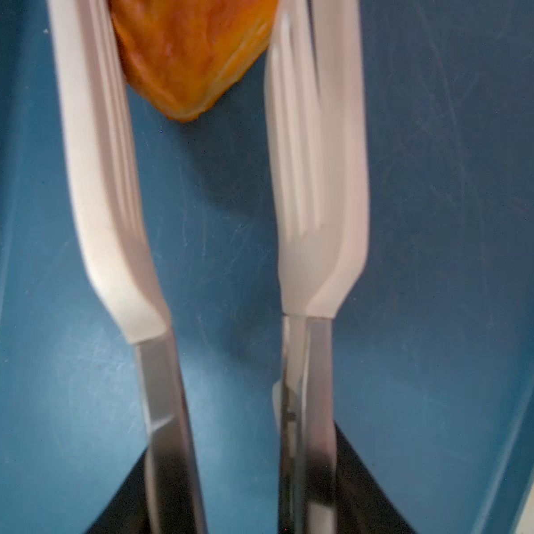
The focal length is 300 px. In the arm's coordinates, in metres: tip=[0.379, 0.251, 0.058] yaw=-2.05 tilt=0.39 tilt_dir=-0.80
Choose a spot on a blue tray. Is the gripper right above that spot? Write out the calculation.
Blue tray: pixel (457, 232)
Where the gripper would land: (227, 373)
Gap right in the picture ~ 0.105 m
Gap up in the picture ~ 0.058 m
Picture right, in the arm's axes = (cos(yaw), sin(yaw)) = (cos(-2.05), sin(-2.05)) = (-0.461, -0.887)
Picture up, in the arm's axes = (-sin(yaw), cos(yaw)) = (0.887, -0.461)
Move = gap right * picture right + gap up * picture up = 0.105 * (-0.461, -0.887) + 0.058 * (0.887, -0.461) = (0.003, -0.120) m
New position = tip + move = (0.379, 0.251) + (0.003, -0.120) = (0.382, 0.131) m
Length of the move = sqrt(0.003**2 + (-0.120)**2) = 0.120 m
Lined up (within 0.02 m)? 0.120 >= 0.02, so no
